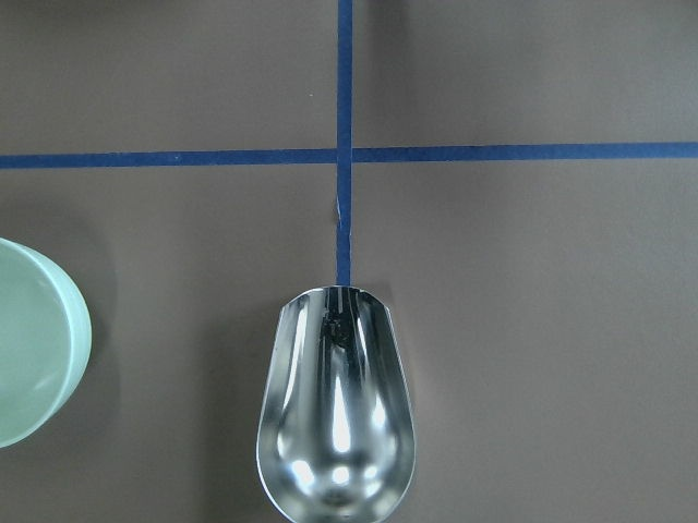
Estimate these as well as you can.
Input: depth of the empty steel scoop @ (336, 418)
Answer in inches. Leave out the unit.
Output: 12.5
Input: depth of the surface at (441, 170)
Answer in inches. Leave out the unit.
Output: 13.3
Input: depth of the surface at (223, 501)
Answer in inches. Leave out the unit.
Output: 14.0
Input: depth of the surface at (77, 201)
Answer in inches. Leave out the unit.
Output: 14.3
Input: depth of the surface at (167, 302)
Answer in inches. Leave out the unit.
Output: 14.1
Input: depth of the surface at (677, 204)
Answer in inches. Leave out the unit.
Output: 12.8
Input: Distance of the surface at (677, 204) relative to the empty steel scoop @ (336, 418)? Answer in inches. Leave out the unit.
Output: 10.2
Input: How far off is the surface at (438, 489) from whoever took this picture? Answer in inches. Leave out the unit.
Output: 13.5
